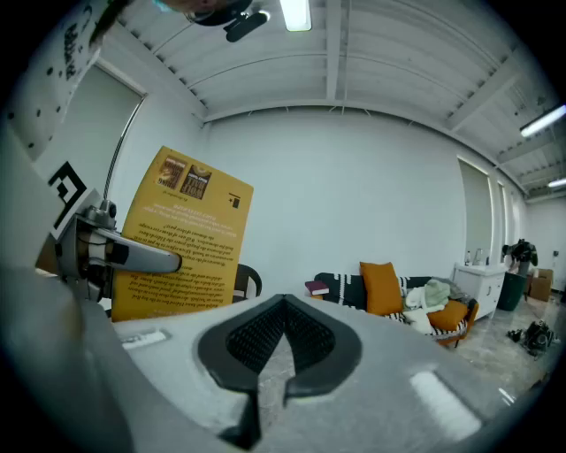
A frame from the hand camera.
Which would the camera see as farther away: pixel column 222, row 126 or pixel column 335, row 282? pixel column 222, row 126
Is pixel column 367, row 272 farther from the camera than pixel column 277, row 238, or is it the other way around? pixel column 277, row 238
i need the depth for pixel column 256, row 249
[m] 1.5
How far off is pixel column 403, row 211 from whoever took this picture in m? 1.2
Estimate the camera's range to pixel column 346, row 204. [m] 1.3
